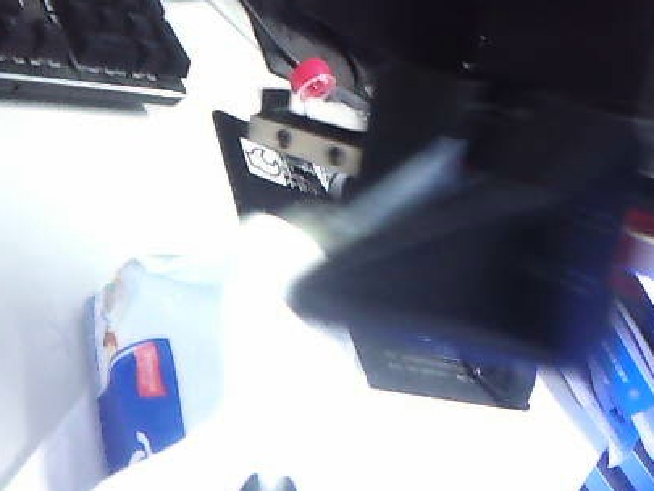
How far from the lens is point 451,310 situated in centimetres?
15.4

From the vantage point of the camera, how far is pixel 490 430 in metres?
0.501

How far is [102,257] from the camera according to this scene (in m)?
0.352

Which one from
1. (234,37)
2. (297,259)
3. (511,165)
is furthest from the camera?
(234,37)

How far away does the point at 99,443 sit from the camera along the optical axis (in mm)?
295

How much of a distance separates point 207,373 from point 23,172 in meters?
0.145

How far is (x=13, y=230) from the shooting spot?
32.5cm

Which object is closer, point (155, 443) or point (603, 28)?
point (603, 28)

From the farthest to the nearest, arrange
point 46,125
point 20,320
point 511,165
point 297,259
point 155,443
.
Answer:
point 46,125 > point 20,320 > point 155,443 > point 511,165 > point 297,259

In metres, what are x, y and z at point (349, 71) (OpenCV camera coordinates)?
(0.021, -0.164, 0.682)

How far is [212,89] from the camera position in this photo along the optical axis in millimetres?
515

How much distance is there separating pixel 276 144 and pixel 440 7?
48.6cm

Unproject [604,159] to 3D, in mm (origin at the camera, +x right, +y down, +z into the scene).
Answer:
(58, -18, 151)

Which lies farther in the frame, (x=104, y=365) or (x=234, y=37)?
(x=234, y=37)

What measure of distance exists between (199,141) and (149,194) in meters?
0.078

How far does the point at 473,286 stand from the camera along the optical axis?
158 millimetres

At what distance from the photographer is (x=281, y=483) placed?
3.60 inches

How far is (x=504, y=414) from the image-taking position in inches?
20.69

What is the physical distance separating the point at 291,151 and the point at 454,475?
0.284 meters

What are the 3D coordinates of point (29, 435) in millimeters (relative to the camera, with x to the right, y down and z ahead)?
(-108, 69, 277)

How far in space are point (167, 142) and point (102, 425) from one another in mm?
199

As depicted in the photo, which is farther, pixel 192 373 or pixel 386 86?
pixel 192 373
